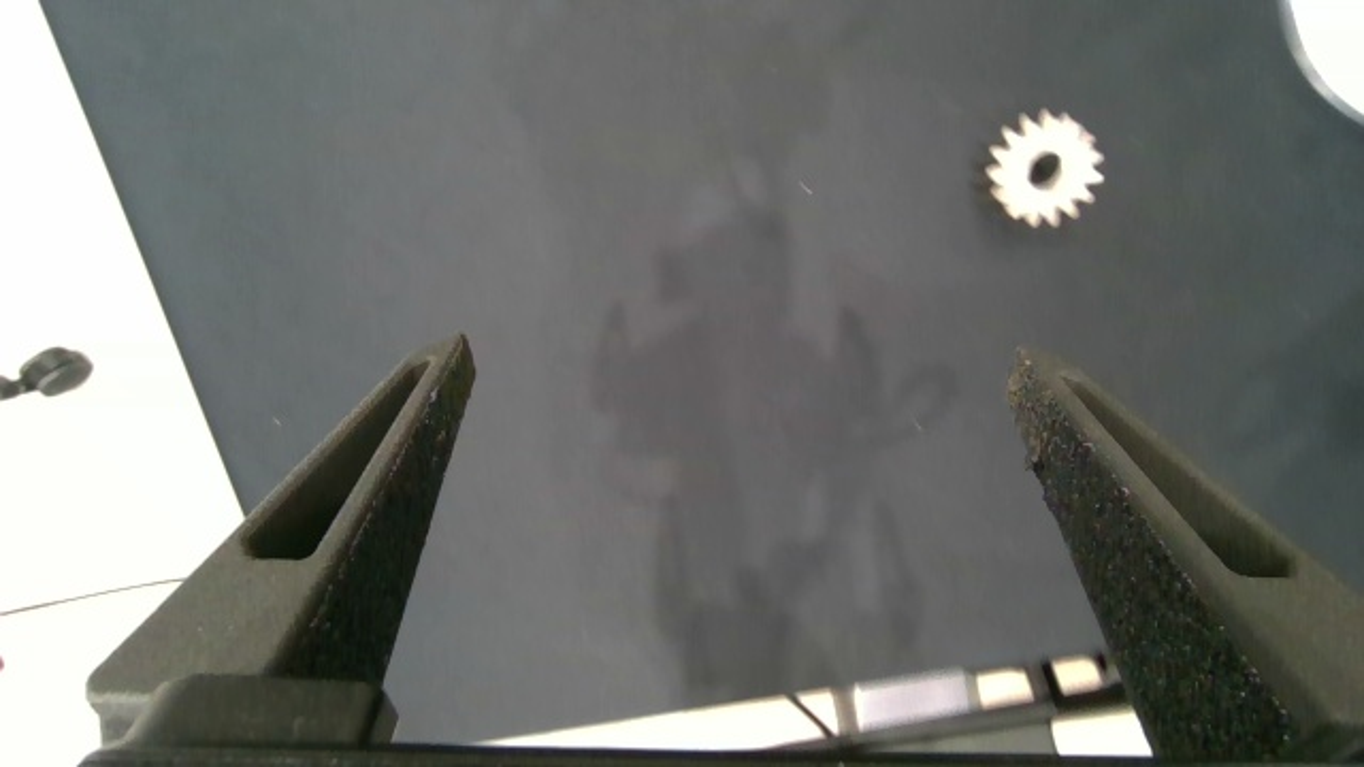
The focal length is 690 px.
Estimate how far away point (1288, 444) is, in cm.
31.8
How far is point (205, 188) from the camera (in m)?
0.321
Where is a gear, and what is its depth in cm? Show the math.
Pixel: (1045, 173)
Edges: (1003, 128), (1077, 202)
Apparent size = √((1077 - 1003)² + (202 - 128)²) = 105 px
True size ≈ 4.2 cm
Depth = focal length · true size / apparent size = 690 · 4.2 / 105 = 27.6 cm
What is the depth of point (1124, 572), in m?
0.089
